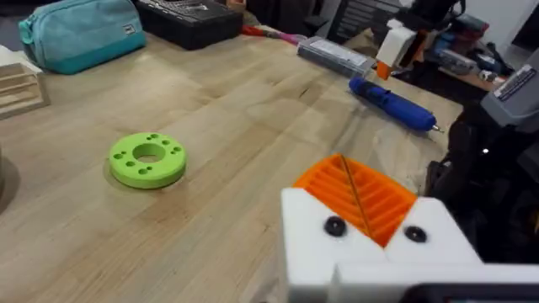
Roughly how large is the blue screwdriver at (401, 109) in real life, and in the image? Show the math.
Physical size ≈ 22.5 cm
Edges: (348, 83), (440, 129)
Size in pixels = √((440 - 348)² + (129 - 83)²) = 103 px
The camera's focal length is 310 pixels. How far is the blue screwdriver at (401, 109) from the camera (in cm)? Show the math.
Distance from the camera = focal length · physical size / size in pixels = 310 · 22.5 / 103 = 67.7 cm
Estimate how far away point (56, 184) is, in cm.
33.2
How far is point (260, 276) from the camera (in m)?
0.305
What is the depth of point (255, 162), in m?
0.442
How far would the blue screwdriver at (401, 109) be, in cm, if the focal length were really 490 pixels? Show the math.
Distance from the camera = focal length · physical size / size in pixels = 490 · 22.5 / 103 = 107.0 cm
